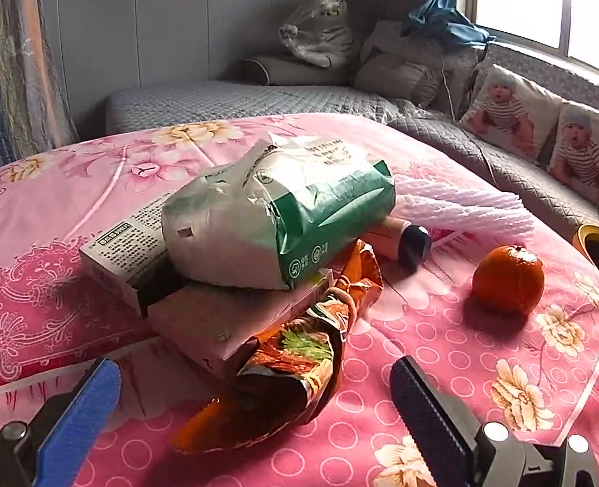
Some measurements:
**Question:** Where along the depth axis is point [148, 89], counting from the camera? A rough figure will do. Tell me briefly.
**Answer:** I'd estimate 144 centimeters.

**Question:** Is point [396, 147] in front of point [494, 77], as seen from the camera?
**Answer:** yep

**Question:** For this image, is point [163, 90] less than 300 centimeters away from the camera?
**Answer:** yep

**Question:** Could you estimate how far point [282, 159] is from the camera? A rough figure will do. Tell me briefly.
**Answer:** Somewhere near 18 centimeters.

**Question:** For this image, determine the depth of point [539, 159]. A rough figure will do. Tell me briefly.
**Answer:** 112 centimeters from the camera.

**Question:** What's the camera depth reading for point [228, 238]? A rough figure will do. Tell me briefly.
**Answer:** Close to 16 centimeters.

